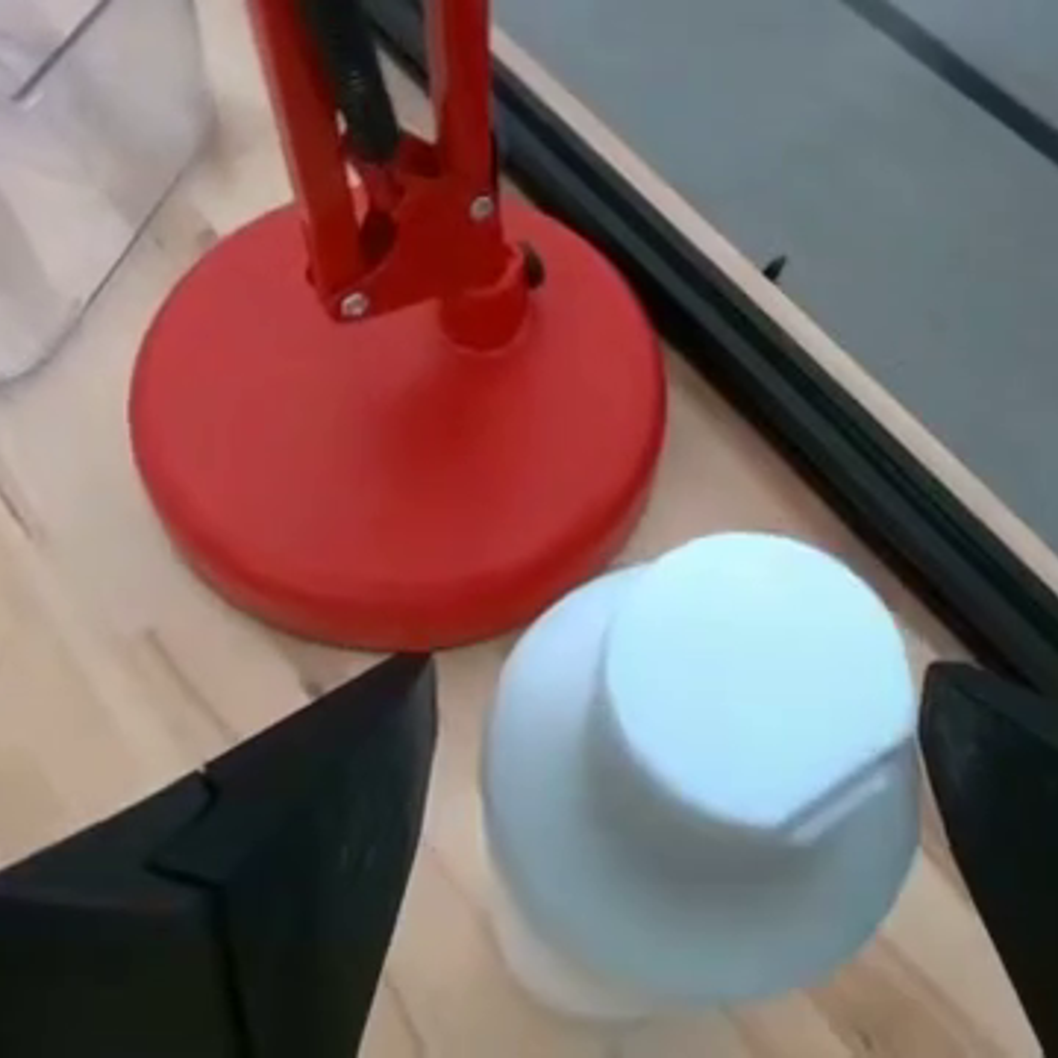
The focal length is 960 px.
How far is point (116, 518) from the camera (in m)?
0.26
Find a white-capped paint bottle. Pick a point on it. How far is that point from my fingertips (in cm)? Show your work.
Where the fingertips would meet: at (687, 696), depth ≈ 10.9 cm
White-capped paint bottle: at (700, 812), depth ≈ 9.4 cm
Forward = object depth - fingertip depth = 9.4 - 10.9 = -1.5 cm
Right of the fingertips ≈ 0.0 cm
Down from the fingertips ≈ 0.9 cm
Straight-line distance = sqrt(forward^2 + right^2 + down^2) = sqrt((-1.5)^2 + 0.0^2 + 0.9^2) = 1.7 cm
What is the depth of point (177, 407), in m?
0.25
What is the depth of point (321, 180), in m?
0.19
